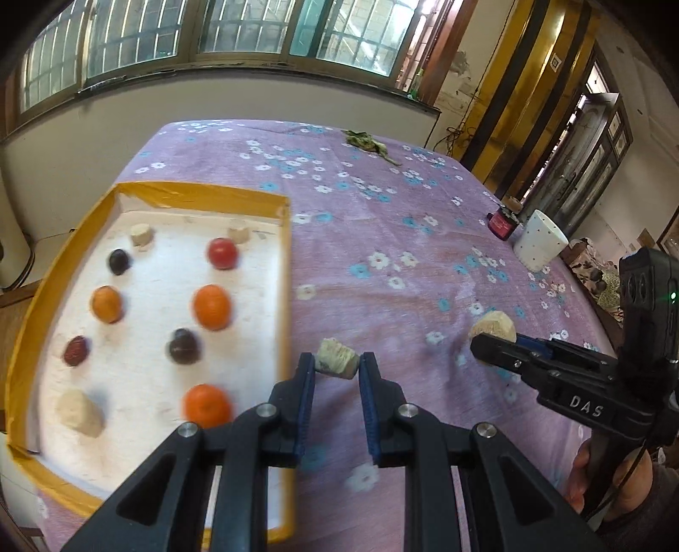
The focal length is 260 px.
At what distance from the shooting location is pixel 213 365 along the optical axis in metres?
0.180

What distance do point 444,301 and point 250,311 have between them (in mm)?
217

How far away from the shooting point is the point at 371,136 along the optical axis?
0.635m

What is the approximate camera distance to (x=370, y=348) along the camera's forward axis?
0.753 ft

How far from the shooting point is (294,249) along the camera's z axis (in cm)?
28.3

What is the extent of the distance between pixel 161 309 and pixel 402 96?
4.791 ft

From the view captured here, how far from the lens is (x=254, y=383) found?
182mm

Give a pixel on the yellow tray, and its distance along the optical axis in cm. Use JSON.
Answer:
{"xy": [285, 271], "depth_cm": 22.0}

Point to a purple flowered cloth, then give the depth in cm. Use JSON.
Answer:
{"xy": [382, 237], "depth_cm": 33.4}

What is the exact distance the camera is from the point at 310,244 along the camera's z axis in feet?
0.964

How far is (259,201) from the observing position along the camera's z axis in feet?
0.902

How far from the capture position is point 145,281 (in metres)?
0.200

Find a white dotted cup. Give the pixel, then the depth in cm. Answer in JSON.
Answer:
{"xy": [540, 239], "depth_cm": 37.9}

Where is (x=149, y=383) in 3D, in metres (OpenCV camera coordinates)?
(-0.140, 0.068, 0.151)

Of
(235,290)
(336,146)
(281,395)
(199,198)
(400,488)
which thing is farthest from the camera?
(336,146)

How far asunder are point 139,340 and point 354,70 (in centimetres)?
146.8

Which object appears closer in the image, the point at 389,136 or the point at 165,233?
the point at 165,233

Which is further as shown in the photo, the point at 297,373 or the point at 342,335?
the point at 342,335

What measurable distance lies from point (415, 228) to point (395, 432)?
0.351 m

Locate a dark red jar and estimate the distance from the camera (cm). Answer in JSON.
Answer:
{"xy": [502, 223], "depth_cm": 44.6}

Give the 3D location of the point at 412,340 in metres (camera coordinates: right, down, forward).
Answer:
(0.076, 0.047, 0.246)
